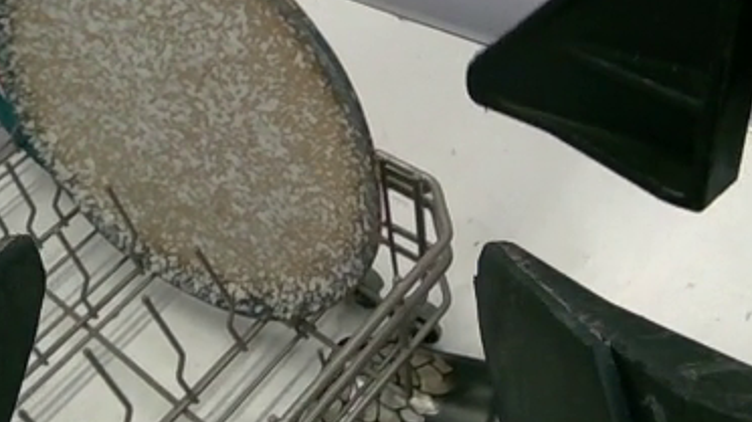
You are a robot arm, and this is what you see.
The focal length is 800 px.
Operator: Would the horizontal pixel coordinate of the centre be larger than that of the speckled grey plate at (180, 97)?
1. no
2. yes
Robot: 2
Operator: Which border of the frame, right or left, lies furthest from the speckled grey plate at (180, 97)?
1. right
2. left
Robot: 1
